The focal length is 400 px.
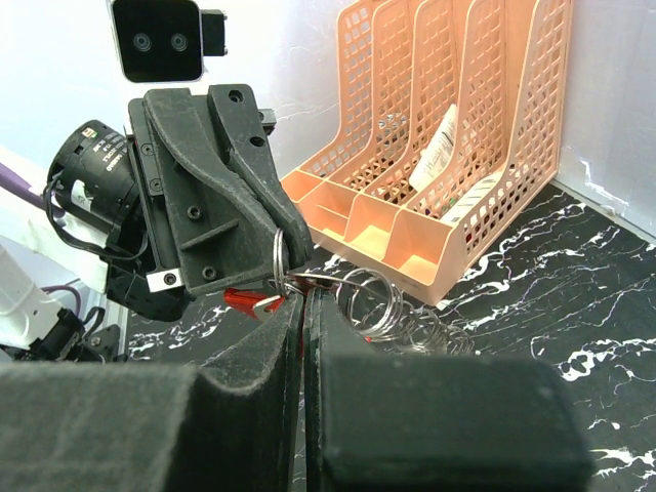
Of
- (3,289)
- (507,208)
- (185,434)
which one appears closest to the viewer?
(185,434)

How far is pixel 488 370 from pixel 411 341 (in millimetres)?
464

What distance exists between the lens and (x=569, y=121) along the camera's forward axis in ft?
1.856

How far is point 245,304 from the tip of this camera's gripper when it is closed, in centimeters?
4.1

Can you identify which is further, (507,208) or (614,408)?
(507,208)

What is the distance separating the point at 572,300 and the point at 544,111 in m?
0.252

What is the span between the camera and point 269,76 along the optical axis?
72.3cm

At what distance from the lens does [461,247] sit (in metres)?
0.509

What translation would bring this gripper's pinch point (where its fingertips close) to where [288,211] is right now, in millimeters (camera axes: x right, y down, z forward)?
(-7, -31, 0)

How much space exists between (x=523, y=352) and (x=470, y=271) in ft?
0.435

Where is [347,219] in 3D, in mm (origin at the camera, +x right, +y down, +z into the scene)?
(28, -44, 593)

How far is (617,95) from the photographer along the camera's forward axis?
48.2 centimetres

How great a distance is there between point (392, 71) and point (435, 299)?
14.96 inches

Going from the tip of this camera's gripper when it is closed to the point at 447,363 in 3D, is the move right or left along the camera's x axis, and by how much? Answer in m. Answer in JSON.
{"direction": "right", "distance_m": 0.018}

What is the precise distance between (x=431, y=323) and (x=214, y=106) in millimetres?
382

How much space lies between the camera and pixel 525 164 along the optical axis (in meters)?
0.545

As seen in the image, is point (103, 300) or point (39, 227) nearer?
point (39, 227)

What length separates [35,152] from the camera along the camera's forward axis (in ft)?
2.183

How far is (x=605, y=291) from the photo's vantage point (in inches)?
17.94

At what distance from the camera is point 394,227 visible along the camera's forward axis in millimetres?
533

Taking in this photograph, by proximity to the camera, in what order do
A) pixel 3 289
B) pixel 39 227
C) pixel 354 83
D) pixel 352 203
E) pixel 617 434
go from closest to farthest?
pixel 39 227, pixel 617 434, pixel 3 289, pixel 352 203, pixel 354 83

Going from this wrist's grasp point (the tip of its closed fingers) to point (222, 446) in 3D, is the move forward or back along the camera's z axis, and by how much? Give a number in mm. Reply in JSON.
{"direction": "back", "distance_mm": 104}

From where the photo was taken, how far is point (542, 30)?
449 millimetres

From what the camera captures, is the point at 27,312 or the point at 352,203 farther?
the point at 352,203

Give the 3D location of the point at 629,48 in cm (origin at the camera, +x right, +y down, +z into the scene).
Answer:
(33.6, -22.4, 44.5)

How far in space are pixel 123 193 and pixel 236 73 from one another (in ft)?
1.750

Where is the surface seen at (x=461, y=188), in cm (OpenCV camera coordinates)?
(20.3, -9.4, 61.5)
